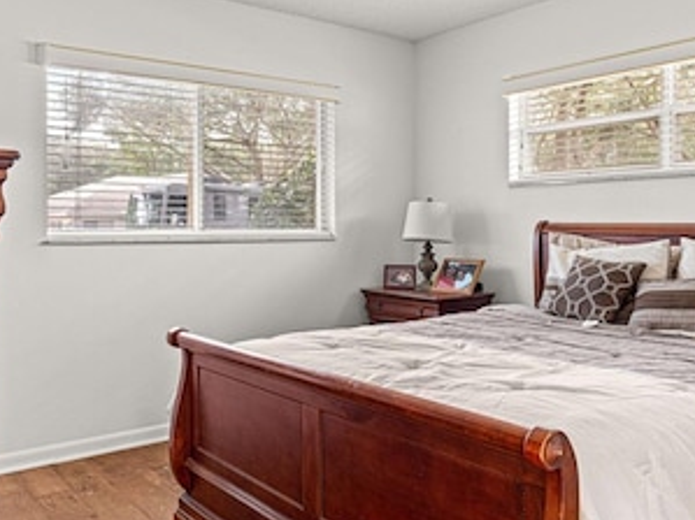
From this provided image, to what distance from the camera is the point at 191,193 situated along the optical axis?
4214 mm

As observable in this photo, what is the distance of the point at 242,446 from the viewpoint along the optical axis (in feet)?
8.46

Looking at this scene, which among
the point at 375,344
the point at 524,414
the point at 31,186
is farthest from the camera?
the point at 31,186

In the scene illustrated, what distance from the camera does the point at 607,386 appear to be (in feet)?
7.07

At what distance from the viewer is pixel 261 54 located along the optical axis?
441 centimetres

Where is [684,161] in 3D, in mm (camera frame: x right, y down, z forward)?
(1663, -495, 3749)

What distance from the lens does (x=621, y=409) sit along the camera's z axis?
6.30 ft

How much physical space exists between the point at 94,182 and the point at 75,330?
2.54 feet

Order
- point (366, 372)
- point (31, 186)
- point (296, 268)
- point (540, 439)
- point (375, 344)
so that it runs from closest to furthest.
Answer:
point (540, 439), point (366, 372), point (375, 344), point (31, 186), point (296, 268)

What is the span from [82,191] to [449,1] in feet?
7.62

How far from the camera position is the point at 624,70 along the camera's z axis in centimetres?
390

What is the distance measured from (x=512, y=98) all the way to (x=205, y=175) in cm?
190

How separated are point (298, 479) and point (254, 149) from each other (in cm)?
258

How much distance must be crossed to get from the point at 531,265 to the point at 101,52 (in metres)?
2.68

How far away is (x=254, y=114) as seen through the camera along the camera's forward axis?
14.7 feet

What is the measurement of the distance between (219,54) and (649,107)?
92.5 inches

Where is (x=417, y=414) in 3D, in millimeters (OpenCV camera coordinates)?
(168, 375, 1855)

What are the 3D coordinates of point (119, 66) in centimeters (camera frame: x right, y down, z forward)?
(-120, -102, 382)

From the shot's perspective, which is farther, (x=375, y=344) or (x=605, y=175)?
(x=605, y=175)

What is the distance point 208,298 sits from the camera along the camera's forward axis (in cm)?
424

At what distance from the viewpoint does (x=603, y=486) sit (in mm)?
1684

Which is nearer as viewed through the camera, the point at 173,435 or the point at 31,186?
the point at 173,435

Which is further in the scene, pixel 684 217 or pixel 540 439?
pixel 684 217
